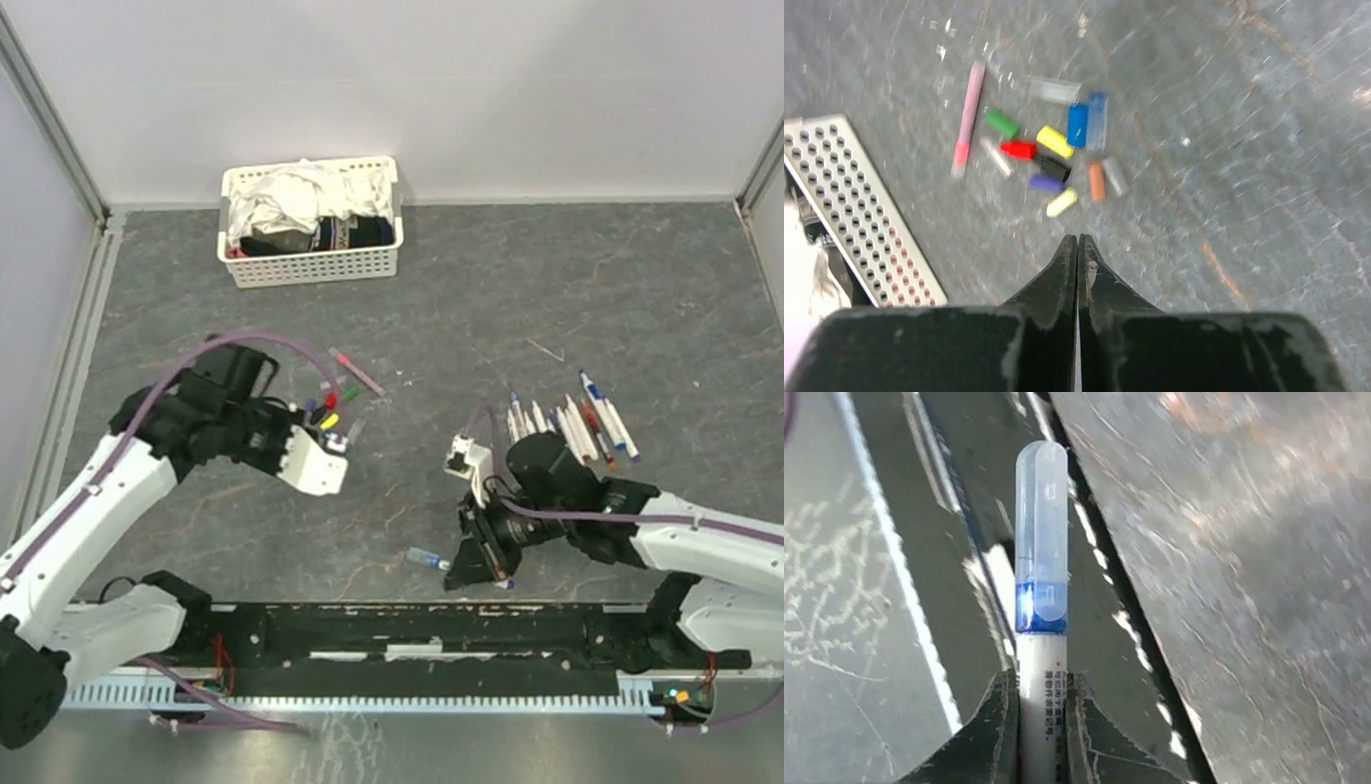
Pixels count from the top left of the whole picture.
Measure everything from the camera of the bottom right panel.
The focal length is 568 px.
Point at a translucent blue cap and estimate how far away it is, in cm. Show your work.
Pixel: (1041, 502)
Edges: (1041, 633), (1043, 440)
Span in pixels = sqrt((1043 - 1041)**2 + (633 - 440)**2) = 193 px
True span ~ 4.2 cm
Depth = focal length * true span / span in pixels = 568 * 4.2 / 193 = 12.4 cm
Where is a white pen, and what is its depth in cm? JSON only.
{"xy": [1041, 645], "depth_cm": 12.0}
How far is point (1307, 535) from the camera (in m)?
0.164
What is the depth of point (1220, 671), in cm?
18.7
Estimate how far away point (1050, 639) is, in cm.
12.1
